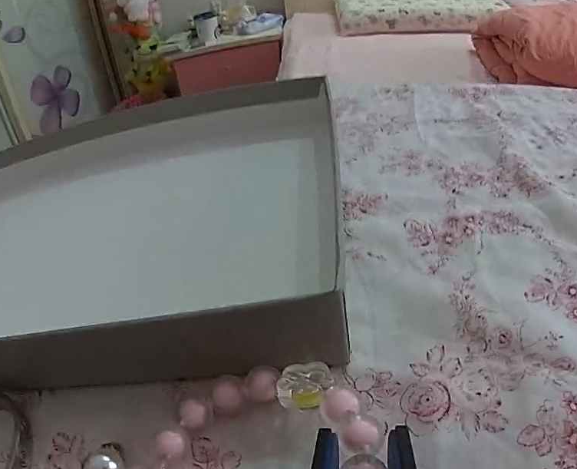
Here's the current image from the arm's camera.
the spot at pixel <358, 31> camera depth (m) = 1.561
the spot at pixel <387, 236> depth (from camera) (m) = 0.206
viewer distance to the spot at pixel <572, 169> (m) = 0.234
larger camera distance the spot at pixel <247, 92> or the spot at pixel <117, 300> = spot at pixel <247, 92>
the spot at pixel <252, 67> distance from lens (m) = 1.817
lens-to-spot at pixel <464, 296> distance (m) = 0.168
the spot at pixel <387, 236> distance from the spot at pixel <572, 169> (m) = 0.126
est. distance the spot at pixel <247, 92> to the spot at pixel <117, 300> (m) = 0.165
